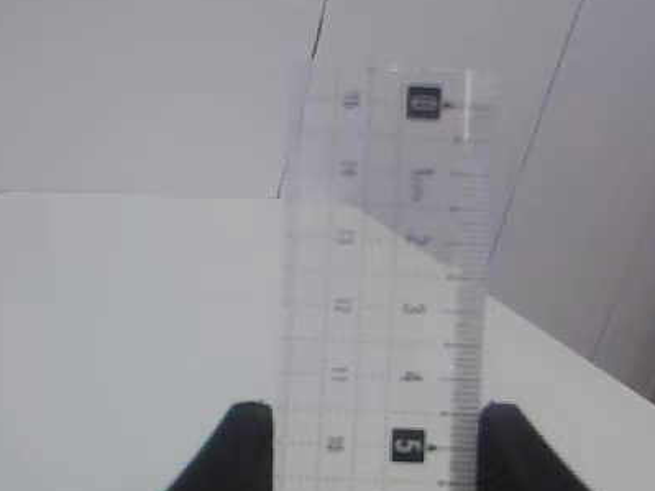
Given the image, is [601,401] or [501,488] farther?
[601,401]

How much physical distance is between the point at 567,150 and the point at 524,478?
1151mm

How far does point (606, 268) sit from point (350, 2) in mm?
767

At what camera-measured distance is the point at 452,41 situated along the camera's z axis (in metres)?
0.968

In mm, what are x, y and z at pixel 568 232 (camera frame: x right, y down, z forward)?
(387, -21, 1282)

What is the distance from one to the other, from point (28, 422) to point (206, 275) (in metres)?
0.254

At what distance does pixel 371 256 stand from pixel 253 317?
0.533 meters

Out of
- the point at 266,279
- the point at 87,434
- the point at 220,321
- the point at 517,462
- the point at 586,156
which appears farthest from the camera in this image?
the point at 586,156

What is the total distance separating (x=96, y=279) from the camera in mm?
635

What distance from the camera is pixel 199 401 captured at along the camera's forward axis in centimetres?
51.6

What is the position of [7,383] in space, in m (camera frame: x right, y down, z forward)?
(-0.189, 0.081, 0.487)

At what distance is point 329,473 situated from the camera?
0.117m

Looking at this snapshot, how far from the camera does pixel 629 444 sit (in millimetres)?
593

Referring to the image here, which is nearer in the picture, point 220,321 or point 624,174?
point 220,321

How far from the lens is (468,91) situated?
4.50 inches

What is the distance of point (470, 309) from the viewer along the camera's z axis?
0.115m

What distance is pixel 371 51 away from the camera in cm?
91.0
